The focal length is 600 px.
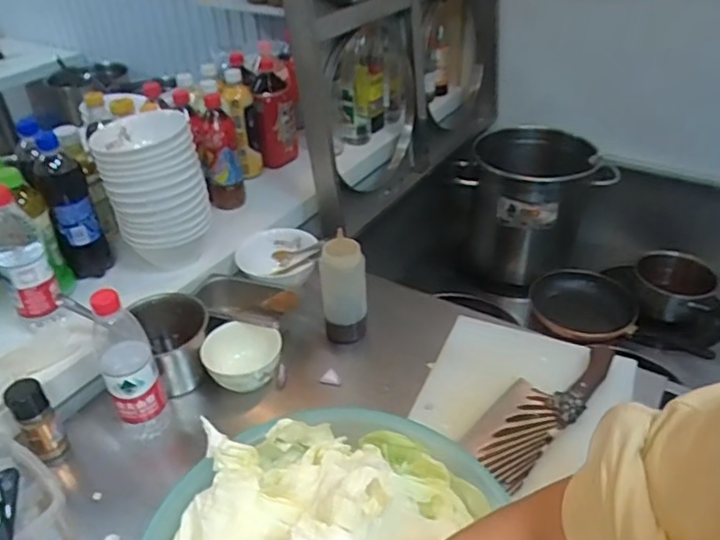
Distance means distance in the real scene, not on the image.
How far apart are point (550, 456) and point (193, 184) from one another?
654 mm

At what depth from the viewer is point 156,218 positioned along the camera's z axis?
954mm

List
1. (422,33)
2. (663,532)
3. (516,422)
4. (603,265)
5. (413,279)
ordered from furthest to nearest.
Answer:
(413,279) > (603,265) > (422,33) > (516,422) > (663,532)

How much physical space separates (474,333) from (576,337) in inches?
20.75

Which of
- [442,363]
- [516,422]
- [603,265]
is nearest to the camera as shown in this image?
[516,422]

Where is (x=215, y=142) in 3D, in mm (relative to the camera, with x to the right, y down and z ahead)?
(-271, -240, 1126)

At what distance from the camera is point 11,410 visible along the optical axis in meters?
0.749

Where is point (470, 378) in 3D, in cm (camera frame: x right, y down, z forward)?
(15.6, 15.2, 84.1)

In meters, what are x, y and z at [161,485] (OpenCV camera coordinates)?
(-0.302, 0.329, 0.912)

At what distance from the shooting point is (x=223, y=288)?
997 millimetres

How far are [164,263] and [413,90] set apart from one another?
2.480 feet

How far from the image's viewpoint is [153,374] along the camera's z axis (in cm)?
77.3

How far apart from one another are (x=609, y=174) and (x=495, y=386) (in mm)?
946

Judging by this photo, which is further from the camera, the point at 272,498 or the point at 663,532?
the point at 272,498

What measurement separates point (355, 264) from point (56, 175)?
0.480 meters

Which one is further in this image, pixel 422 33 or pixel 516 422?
pixel 422 33

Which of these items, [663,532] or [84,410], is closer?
[663,532]

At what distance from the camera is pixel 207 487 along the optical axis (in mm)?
608

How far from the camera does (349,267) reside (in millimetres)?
893

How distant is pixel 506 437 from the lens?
75.9 cm

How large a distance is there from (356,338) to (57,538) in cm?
48.2

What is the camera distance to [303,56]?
1.136 metres

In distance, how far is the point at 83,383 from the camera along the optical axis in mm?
873
